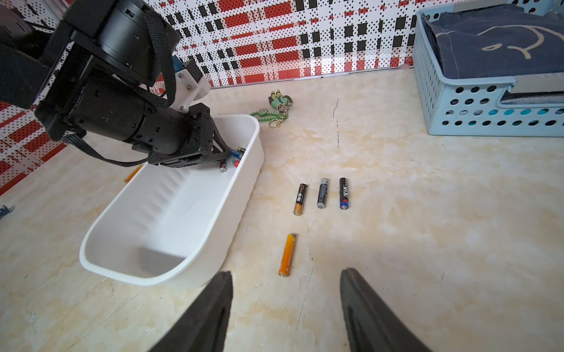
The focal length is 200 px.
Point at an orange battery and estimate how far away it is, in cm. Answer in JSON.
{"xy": [290, 241], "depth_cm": 23.1}
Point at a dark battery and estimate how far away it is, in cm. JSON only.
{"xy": [343, 188], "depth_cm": 26.1}
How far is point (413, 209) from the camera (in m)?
0.231
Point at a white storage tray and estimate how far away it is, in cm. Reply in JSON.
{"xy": [161, 233], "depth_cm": 28.6}
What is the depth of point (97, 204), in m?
0.367
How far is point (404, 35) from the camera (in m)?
0.451
